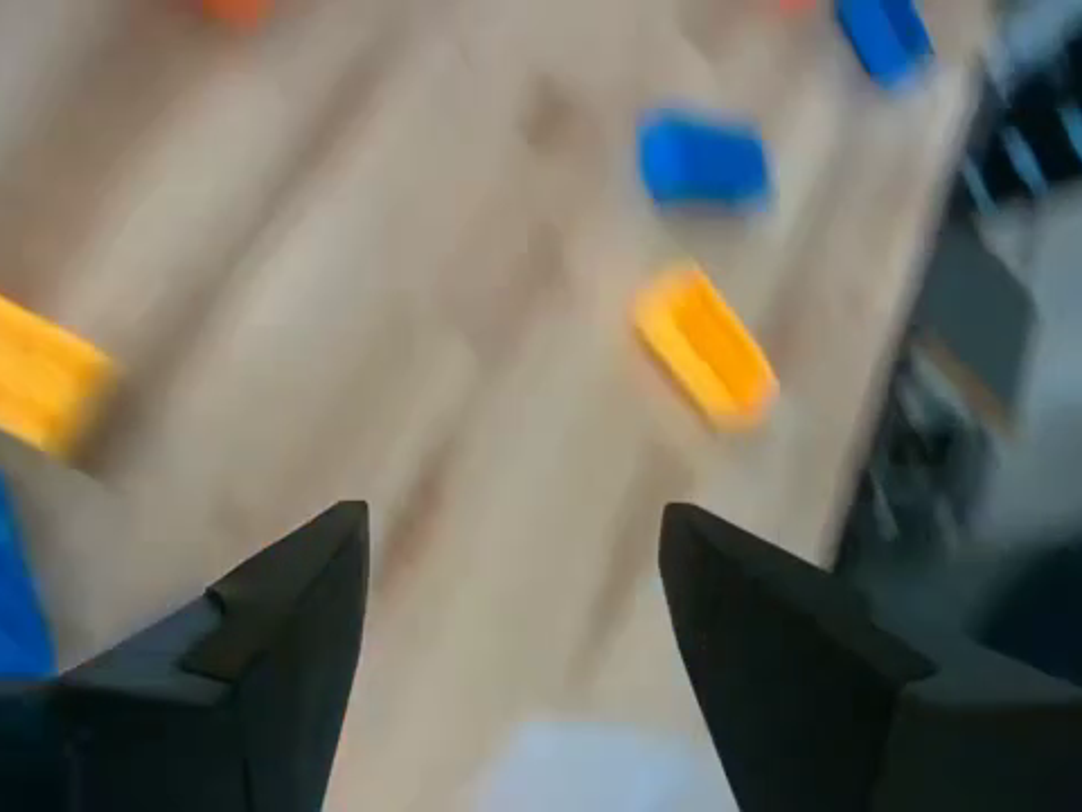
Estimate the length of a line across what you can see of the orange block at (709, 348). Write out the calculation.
Actual size: about 3.9 cm
Opposite edges: (674, 376), (740, 325)
Size in the image = sqrt((740 - 674)^2 + (376 - 325)^2) = 83 px
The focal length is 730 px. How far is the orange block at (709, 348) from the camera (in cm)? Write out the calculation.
Depth = focal length * actual size / size in the image = 730 * 3.9 / 83 = 34.3 cm
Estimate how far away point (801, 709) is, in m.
0.07
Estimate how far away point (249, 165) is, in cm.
25.5
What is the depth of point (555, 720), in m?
0.29
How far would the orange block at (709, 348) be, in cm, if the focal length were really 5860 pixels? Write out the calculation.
Depth = focal length * actual size / size in the image = 5860 * 3.9 / 83 = 275.3 cm
